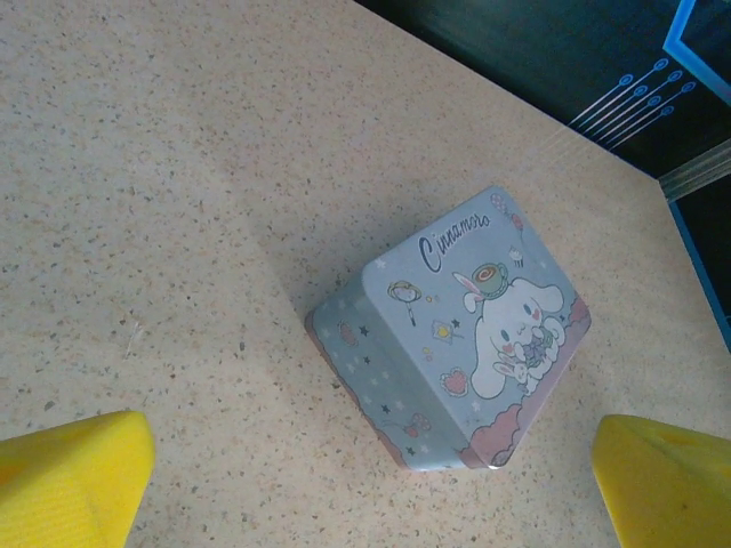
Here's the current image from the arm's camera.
Hey, which is nearer the camera, point (40,228) or point (647,408)? Answer: Point (40,228)
Hey, which is nearer the camera, point (332,246) or point (730,217)? Answer: Point (332,246)
Hey, which is nearer the camera, point (511,126) or point (263,327)? Answer: Point (263,327)
Estimate how far from the lens point (45,160) is. Answer: Around 24.4 cm
distance point (45,160) and point (647,408) Answer: Around 56.0 cm
If you stretched a string from point (730,217) straight to point (332,246), how long would it be? Answer: Around 75.9 cm
how far is it point (511,126) to point (40,228) Answer: Around 51.4 cm
